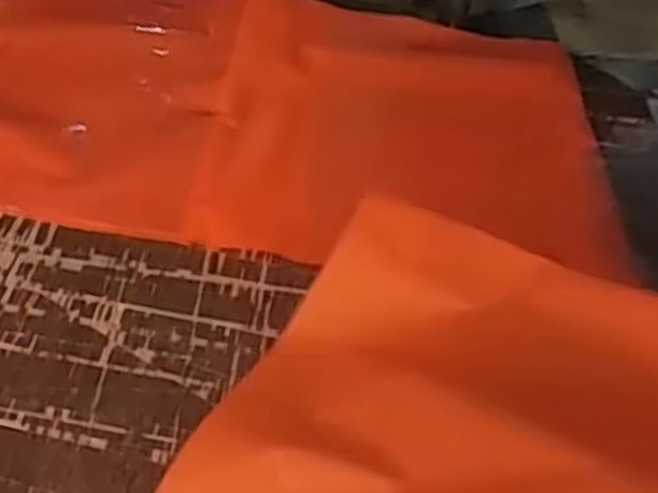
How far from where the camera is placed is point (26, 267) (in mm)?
497

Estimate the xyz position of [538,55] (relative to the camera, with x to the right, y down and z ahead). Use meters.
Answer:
(0.188, -0.175, 0.839)

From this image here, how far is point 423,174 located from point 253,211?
14.5cm

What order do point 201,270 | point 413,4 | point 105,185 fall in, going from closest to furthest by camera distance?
1. point 201,270
2. point 105,185
3. point 413,4

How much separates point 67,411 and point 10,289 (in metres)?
0.10

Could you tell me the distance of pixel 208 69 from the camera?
0.70m

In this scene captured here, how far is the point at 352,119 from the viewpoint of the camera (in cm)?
69.5

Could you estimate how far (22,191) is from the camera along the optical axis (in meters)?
0.56

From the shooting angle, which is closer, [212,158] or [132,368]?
[132,368]

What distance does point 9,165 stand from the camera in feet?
1.91

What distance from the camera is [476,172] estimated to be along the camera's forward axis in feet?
2.21

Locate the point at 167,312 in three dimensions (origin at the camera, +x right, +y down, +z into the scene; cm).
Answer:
(-9.5, 3.8, 49.2)

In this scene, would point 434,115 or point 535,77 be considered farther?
point 535,77

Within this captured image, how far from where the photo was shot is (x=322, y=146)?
26.24 inches

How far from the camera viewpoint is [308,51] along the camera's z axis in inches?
29.45

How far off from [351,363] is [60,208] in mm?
239

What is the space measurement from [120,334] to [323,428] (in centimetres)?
13.7

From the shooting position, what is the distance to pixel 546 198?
0.66 meters

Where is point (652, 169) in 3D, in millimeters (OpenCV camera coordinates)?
(241, -57, 700)

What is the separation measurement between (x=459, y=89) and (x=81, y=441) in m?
0.47

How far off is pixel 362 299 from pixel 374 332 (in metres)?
0.02

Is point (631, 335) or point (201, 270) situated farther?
point (201, 270)

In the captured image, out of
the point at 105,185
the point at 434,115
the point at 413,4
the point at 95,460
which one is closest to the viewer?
the point at 95,460
